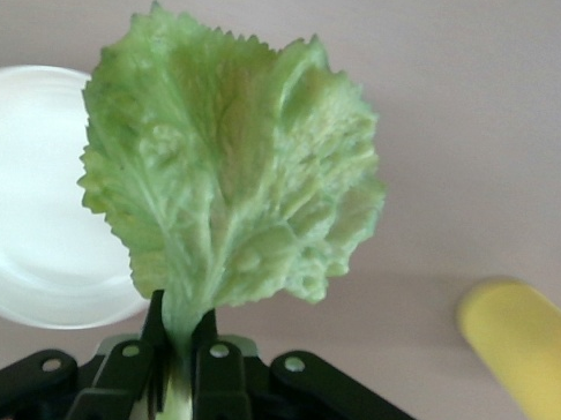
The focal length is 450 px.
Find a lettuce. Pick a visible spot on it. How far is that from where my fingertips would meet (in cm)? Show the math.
Where the fingertips would meet: at (187, 319), depth ~ 16.4 cm
Lettuce: at (230, 159), depth ~ 13.1 cm
Forward = object depth - fingertip depth = 13.1 - 16.4 = -3.3 cm
Right of the fingertips ~ 1.5 cm
Down from the fingertips ~ -5.9 cm
Straight-line distance = sqrt(forward**2 + right**2 + down**2) = sqrt((-3.3)**2 + 1.5**2 + (-5.9)**2) = 6.9 cm
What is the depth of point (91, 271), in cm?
34.8
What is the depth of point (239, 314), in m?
0.356
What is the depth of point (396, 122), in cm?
31.4
